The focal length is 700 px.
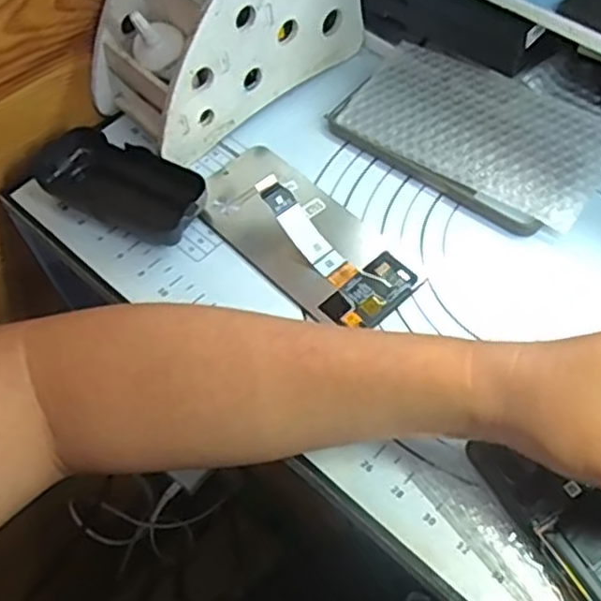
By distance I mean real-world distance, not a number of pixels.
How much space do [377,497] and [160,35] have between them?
0.302 meters

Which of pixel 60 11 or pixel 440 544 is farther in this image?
pixel 60 11

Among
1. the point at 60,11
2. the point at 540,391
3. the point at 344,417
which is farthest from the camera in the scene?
the point at 60,11

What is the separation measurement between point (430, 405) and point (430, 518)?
0.234ft

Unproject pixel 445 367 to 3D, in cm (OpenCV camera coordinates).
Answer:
(6.3, 2.9, 30.1)

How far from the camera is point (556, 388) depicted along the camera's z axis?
10.85 inches

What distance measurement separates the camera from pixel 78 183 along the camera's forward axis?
46.5 centimetres

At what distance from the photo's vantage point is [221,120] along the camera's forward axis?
0.464 metres

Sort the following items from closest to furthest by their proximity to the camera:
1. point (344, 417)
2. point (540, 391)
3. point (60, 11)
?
1. point (540, 391)
2. point (344, 417)
3. point (60, 11)

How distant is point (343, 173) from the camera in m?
0.462

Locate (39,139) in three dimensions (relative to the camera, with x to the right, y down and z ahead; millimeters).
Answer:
(-171, -107, 463)

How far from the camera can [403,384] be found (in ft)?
1.000

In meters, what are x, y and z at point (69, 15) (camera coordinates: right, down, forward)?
(-0.141, -0.175, 0.427)

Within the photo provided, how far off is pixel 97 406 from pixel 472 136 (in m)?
0.283

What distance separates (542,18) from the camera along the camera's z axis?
16.01 inches

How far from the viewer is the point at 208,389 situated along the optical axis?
320mm

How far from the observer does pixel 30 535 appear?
2.478 feet

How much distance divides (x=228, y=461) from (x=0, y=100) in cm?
26.4

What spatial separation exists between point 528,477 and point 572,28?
25.6cm

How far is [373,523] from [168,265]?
0.194m

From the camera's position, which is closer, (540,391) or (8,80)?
(540,391)

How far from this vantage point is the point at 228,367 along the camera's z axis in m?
0.321

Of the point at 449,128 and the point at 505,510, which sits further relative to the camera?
the point at 449,128
